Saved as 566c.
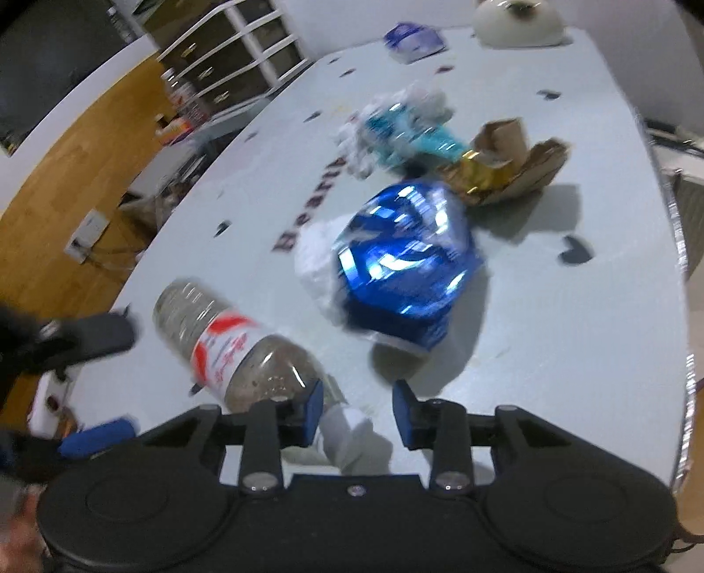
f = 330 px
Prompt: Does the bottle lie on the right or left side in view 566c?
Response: Left.

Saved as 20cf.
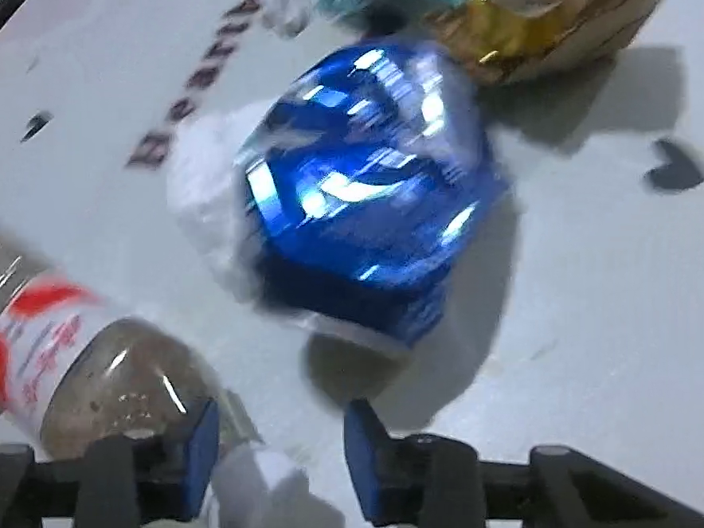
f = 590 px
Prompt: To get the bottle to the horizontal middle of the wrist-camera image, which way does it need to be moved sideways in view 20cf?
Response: Right.

